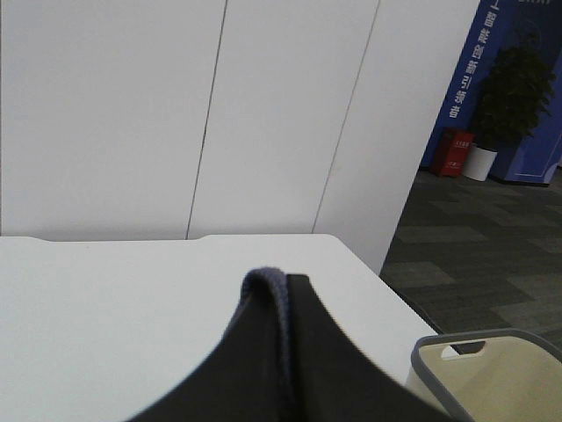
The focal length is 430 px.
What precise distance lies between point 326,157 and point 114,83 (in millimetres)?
604

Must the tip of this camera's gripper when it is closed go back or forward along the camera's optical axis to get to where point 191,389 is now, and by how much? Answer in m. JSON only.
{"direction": "back", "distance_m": 0.054}

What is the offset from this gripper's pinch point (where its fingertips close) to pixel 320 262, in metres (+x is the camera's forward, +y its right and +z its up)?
(1.020, 0.107, -0.154)

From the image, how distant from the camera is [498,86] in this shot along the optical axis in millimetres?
5007

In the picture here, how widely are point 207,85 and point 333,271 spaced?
55.2cm

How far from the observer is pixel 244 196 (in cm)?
117.1

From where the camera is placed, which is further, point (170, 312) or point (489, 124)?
point (489, 124)

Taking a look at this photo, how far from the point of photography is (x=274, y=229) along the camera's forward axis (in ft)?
4.154

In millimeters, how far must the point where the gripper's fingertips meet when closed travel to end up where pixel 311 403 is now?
57

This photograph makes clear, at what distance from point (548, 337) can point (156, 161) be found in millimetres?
2399

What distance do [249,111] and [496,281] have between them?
2.494 meters

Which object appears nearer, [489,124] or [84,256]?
[84,256]

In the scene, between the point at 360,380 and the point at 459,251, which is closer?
the point at 360,380

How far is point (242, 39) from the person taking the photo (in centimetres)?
99.7

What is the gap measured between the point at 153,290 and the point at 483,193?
477.8cm

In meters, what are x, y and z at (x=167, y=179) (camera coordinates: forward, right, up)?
(1.051, -0.272, 0.029)

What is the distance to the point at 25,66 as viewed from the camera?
32.79 inches

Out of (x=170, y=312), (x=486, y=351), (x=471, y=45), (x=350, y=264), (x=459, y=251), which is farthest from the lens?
(x=471, y=45)

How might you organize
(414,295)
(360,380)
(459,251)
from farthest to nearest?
1. (459,251)
2. (414,295)
3. (360,380)

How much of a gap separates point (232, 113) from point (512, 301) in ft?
7.885

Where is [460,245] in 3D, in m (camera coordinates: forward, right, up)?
(3.345, 1.390, -0.413)

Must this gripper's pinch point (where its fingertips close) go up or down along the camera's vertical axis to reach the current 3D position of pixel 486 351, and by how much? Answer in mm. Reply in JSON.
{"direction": "down", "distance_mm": 201}

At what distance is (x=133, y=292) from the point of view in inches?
33.75

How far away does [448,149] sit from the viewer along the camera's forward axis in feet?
16.467

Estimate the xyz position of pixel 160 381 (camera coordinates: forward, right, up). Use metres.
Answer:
(0.675, -0.184, -0.293)

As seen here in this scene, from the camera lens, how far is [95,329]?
746 millimetres

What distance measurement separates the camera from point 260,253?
1114mm
